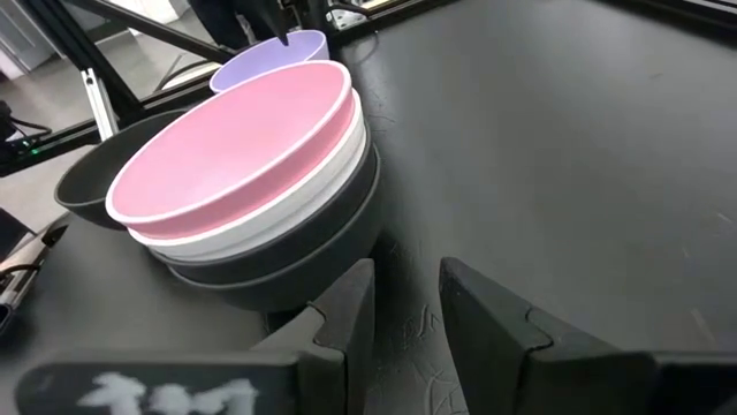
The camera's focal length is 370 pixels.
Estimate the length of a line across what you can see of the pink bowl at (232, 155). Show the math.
Actual span ~ 13.0 cm
Opposite edges: (121, 222), (350, 81)
Apparent span = sqrt((350 - 121)**2 + (222 - 81)**2) = 269 px
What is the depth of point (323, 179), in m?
0.174
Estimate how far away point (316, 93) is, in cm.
24.6
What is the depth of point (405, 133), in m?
0.378
